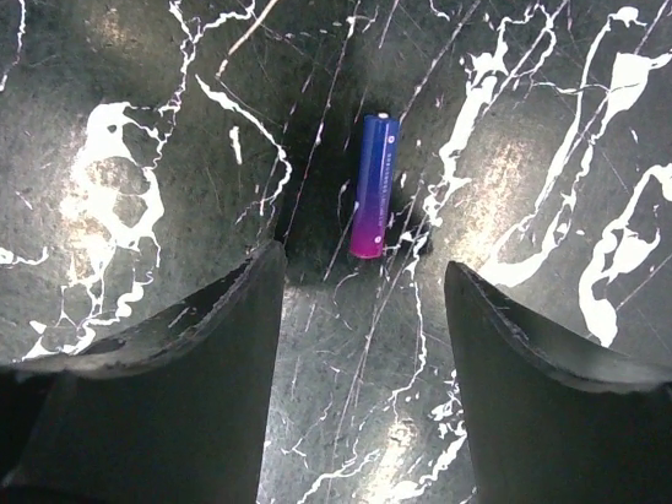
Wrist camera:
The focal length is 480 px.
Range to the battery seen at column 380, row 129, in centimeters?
Estimated at 14.0 cm.

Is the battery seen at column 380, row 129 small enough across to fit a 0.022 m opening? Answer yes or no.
yes

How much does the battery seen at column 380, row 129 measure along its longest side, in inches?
Around 1.8 in long.

